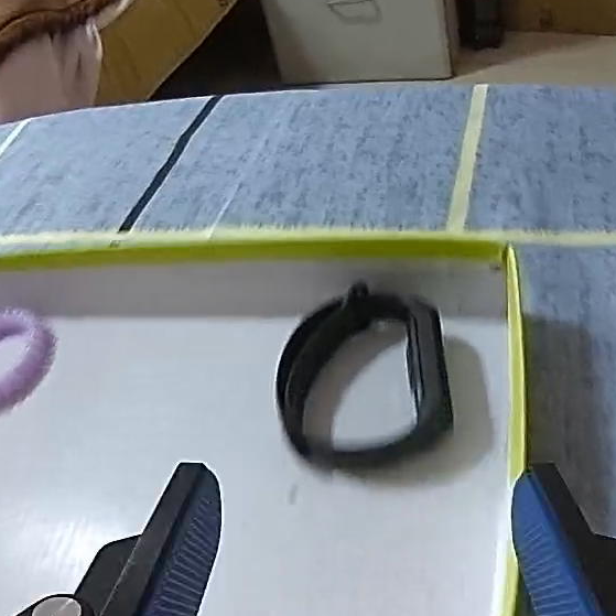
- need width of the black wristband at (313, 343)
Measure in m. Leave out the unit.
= 0.052
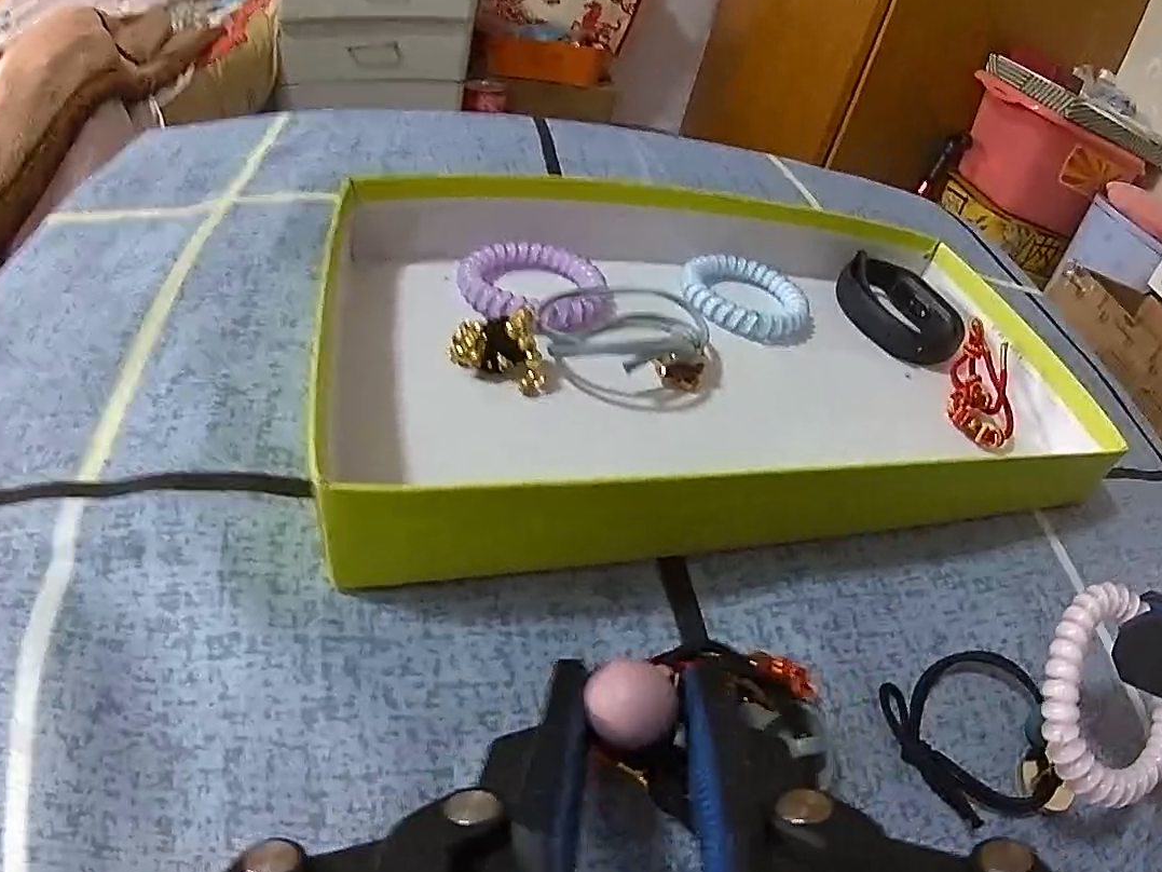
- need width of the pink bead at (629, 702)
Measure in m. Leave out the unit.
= 0.015
